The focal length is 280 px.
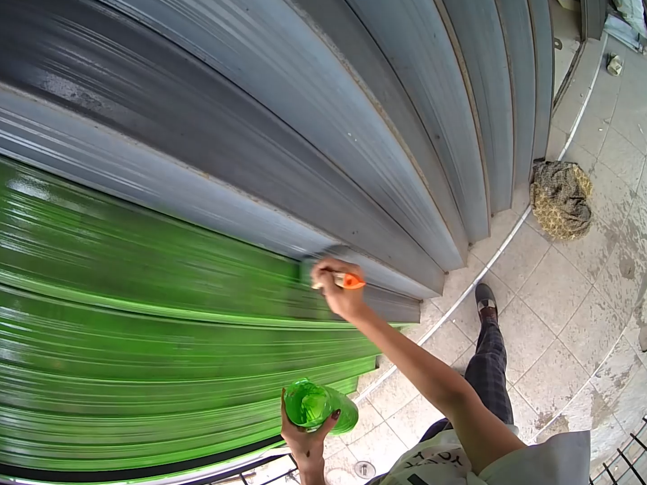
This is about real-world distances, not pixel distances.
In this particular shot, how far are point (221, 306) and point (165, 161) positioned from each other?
23.3 cm

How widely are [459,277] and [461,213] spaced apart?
1.464 ft

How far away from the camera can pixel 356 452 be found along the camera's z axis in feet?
3.757

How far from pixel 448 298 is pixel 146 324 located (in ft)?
3.897

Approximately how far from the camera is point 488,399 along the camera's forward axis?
1.537ft

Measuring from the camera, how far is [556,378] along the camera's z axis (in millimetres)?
785

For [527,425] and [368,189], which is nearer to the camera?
[368,189]

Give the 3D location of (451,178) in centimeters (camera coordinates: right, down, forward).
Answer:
(33.3, -16.9, 65.9)

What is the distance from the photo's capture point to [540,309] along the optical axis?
3.049ft

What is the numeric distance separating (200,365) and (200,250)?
22.9cm

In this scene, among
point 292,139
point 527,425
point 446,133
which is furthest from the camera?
point 527,425

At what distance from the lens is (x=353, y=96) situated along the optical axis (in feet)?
0.949

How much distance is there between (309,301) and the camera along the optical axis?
0.518m

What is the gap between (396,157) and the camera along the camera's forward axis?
0.404 m

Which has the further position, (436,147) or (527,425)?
(527,425)

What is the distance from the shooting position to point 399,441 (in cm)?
106.5

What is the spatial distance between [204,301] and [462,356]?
1171mm

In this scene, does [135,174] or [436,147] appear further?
[436,147]

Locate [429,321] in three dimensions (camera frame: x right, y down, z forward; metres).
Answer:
(0.494, 0.364, 1.185)

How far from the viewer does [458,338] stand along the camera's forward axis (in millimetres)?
1101

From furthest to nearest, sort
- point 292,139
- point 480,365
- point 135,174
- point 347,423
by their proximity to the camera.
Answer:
point 480,365 > point 347,423 > point 292,139 > point 135,174

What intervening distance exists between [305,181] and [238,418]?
73.4 centimetres

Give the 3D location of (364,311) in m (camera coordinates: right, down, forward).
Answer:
(0.065, 0.108, 0.424)
